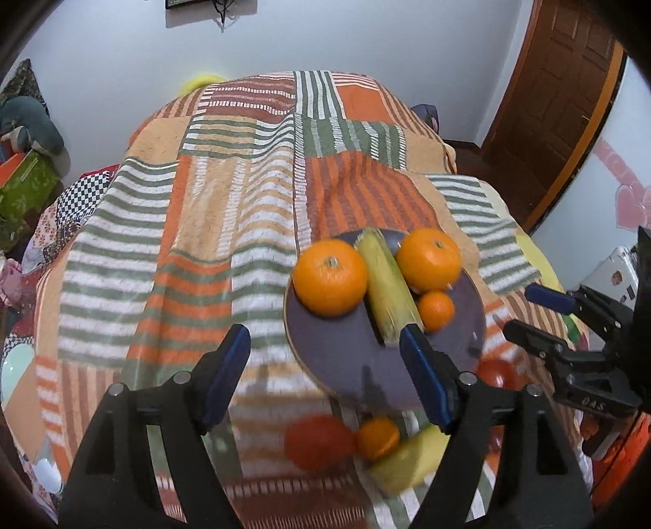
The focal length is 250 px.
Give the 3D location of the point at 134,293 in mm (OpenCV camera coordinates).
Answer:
(-202, 32, 205)

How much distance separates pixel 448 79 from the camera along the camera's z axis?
119.4 cm

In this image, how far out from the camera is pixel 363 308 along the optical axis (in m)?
0.225

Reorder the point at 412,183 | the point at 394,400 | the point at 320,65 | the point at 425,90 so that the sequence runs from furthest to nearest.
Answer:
the point at 425,90, the point at 320,65, the point at 412,183, the point at 394,400

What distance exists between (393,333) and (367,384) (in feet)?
0.151

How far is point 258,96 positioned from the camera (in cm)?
41.0

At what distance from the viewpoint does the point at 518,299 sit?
24.0 cm

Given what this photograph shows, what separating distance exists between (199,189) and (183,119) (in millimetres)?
180

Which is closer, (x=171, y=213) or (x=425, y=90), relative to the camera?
(x=171, y=213)

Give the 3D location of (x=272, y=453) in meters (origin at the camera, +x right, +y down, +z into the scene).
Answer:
(-0.039, 0.141, 0.141)

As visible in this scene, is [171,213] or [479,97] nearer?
[171,213]

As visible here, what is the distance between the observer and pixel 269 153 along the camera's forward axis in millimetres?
339

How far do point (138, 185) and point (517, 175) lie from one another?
7.245ft

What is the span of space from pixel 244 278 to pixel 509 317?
288mm

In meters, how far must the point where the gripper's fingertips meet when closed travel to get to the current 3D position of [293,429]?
0.077

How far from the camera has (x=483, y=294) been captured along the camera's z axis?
25.3cm

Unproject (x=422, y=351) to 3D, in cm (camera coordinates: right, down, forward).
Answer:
(3.8, 3.5, 8.8)

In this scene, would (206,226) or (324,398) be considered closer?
(324,398)

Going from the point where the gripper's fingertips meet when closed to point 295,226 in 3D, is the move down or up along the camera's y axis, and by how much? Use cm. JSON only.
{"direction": "up", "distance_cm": 7.6}

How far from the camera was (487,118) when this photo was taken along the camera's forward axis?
60.46 inches

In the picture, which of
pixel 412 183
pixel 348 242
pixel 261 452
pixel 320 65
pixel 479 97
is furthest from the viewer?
pixel 479 97

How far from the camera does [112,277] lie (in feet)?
0.642

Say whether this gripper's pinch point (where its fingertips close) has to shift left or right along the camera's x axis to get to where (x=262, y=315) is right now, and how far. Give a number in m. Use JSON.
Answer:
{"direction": "left", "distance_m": 0.054}

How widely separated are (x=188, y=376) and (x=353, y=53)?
4.722 feet

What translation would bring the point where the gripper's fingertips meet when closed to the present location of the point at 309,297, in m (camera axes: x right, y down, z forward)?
(-0.013, -0.007, 0.066)

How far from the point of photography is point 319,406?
0.555ft

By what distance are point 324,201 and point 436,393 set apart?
0.258 m
